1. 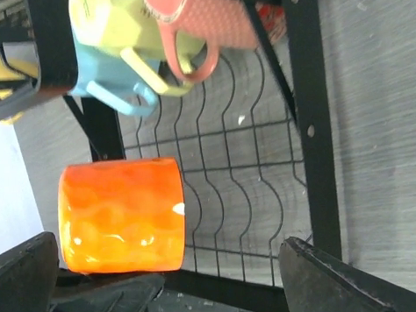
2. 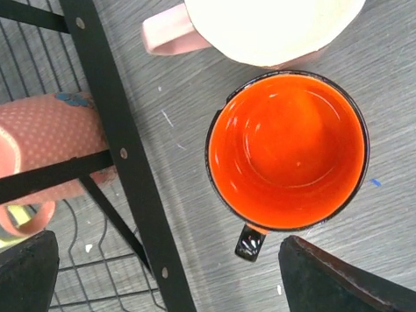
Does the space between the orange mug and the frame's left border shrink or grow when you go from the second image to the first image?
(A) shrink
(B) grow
(A)
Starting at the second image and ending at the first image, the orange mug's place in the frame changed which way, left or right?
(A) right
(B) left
(B)
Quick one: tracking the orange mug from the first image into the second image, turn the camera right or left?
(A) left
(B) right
(B)
